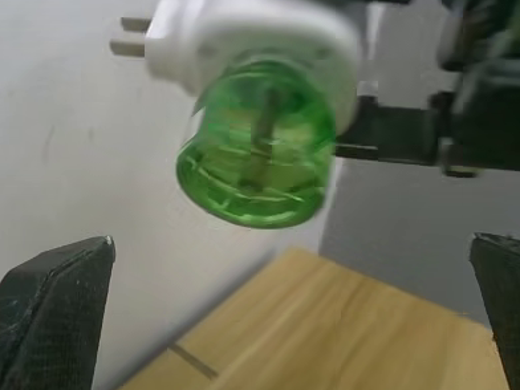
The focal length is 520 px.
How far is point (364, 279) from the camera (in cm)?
51.4
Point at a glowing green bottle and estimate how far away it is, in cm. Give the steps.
Position in the image: (255, 161)
Edges: (236, 223), (288, 65)
Size in pixels = sqrt((288 - 236)**2 + (223 - 65)**2) = 166 px
True size ~ 4.2 cm
Depth = focal length * true size / size in pixels = 520 * 4.2 / 166 = 13.2 cm
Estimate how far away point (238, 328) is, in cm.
42.2
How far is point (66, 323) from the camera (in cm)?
7.8
